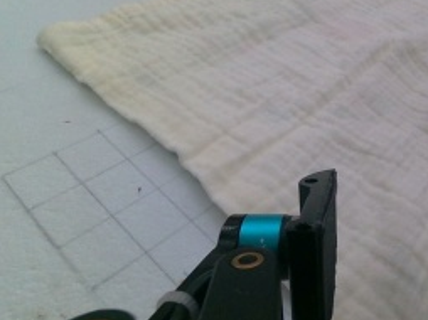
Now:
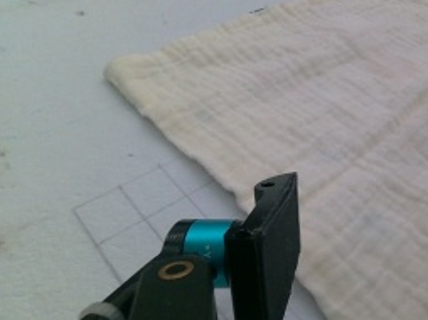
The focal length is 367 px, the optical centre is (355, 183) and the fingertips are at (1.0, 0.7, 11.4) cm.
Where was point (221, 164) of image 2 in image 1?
[163, 125]
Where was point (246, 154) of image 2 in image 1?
[191, 115]
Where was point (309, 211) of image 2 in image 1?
[254, 167]
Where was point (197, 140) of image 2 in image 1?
[139, 104]
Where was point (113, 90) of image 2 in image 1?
[47, 57]
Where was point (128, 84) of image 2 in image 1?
[63, 50]
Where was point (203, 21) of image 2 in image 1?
out of view
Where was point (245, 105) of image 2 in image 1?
[190, 69]
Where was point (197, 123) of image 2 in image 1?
[139, 88]
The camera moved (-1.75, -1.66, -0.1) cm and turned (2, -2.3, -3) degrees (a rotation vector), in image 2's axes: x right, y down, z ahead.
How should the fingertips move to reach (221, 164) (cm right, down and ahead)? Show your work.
In image 1: (163, 125)
Lens distortion: small
Without the rotation = (163, 125) rotated by (-2, 2.3, 3) degrees = (185, 130)
Parallax in x = 185 − 221 = -36 px
Pixels from centre = 185 − 355 = -170 px
Depth = (focal length × move right − pixels from centre × move ahead) / parallax = (367 × (-1.75) − (-170) × (-0.1)) / (-36) = (-642.25 − 17) / (-36) = -659.25 / (-36) = 18.3 cm
Right of the camera = (x − centre x) × depth / focal length = (221 − 355) × 18.3 / 367 = -6.7 cm
Down from the camera = (y − centre y) × depth / focal length = (164 − 183) × 18.3 / 367 = -0.9 cm
Offset = (right, down, depth) − fingertips = (-6.7, -0.9, 18.3) − (1.0, 0.7, 11.4) = (-7.7, -1.6, 6.9) cm
Would the fingertips close on that exact spot? no
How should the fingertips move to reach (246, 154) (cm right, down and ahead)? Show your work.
In image 1: (191, 115)
Lens distortion: small
Without the rotation = (191, 115) rotated by (-2, 2.3, 3) degrees = (213, 121)
Parallax in x = 213 − 246 = -33 px
Pixels from centre = 213 − 355 = -142 px
Depth = (focal length × move right − pixels from centre × move ahead) / parallax = (367 × (-1.75) − (-142) × (-0.1)) / (-33) = (-642.25 − 14.2) / (-33) = -656.45 / (-33) = 19.9 cm
Right of the camera = (x − centre x) × depth / focal length = (246 − 355) × 19.9 / 367 = -5.9 cm
Down from the camera = (y − centre y) × depth / focal length = (154 − 183) × 19.9 / 367 = -1.6 cm
Offset = (right, down, depth) − fingertips = (-5.9, -1.6, 19.9) − (1.0, 0.7, 11.4) = (-6.9, -2.3, 8.5) cm
Would the fingertips close on that exact spot? no
